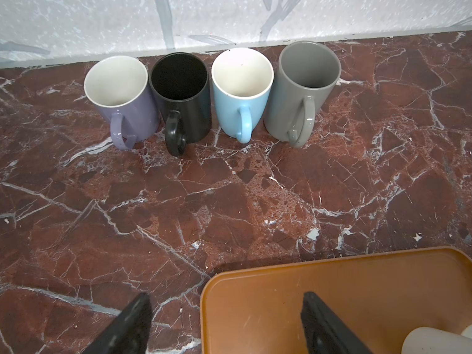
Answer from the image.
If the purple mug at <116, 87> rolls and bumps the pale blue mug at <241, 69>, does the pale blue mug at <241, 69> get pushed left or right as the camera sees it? right
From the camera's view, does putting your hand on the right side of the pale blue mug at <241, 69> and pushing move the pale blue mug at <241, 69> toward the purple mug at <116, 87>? yes
